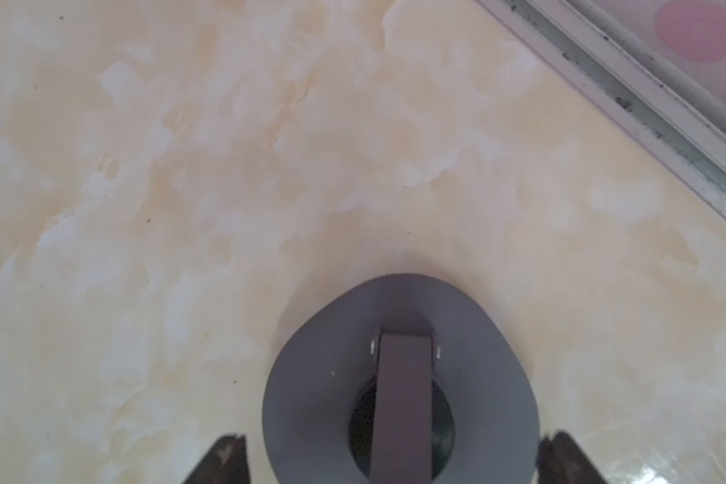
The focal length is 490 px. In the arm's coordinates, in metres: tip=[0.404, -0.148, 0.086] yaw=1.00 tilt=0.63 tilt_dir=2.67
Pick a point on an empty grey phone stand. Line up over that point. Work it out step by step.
Empty grey phone stand: at (321, 428)
Where the gripper would land: (392, 413)
Error right in the image ≈ -0.024 m
Error up in the image ≈ -0.013 m
Image right, in the arm's axes = (cos(yaw), sin(yaw)) = (cos(1.00), sin(1.00)) = (0.540, 0.841)
Image up, in the arm's axes = (-sin(yaw), cos(yaw)) = (-0.841, 0.540)
Move = error right × image right + error up × image up = -0.024 × (0.540, 0.841) + (-0.013) × (-0.841, 0.540) = (-0.002, -0.027) m
Target = tip + move = (0.404, -0.148) + (-0.002, -0.027) = (0.402, -0.175) m
Distance to move = √((-0.002)² + (-0.027)²) = 0.027 m
Lined up already (within 0.02 m)? 0.027 ≥ 0.02, so no
